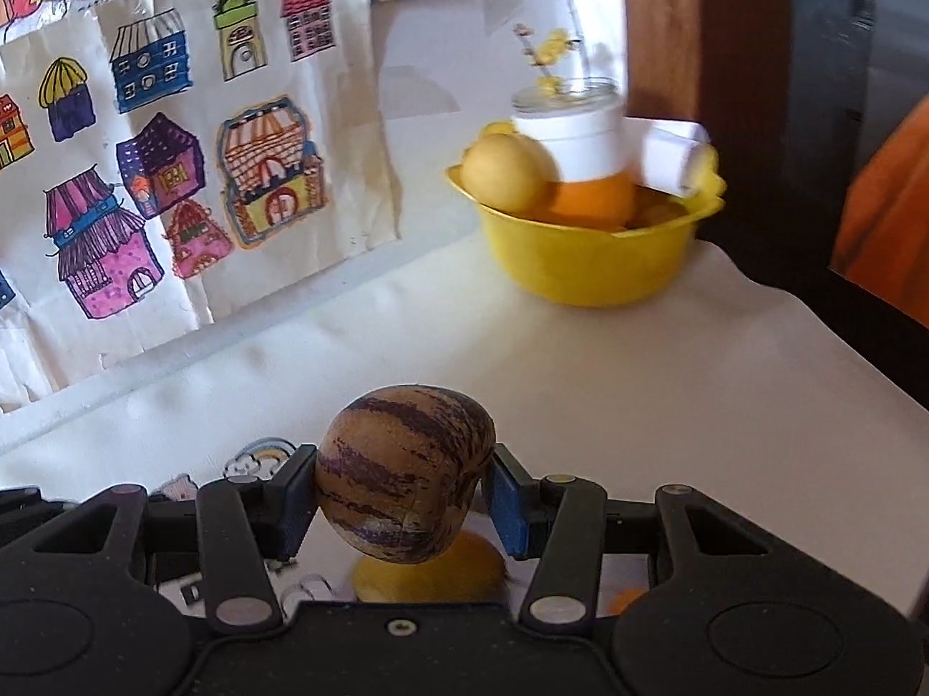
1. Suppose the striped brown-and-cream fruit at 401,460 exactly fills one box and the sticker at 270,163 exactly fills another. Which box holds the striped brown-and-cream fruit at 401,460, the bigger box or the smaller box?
the smaller box
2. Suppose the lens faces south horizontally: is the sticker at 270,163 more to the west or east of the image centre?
east
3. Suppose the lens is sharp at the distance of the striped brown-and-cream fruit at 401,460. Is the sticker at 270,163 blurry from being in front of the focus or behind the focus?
behind the focus
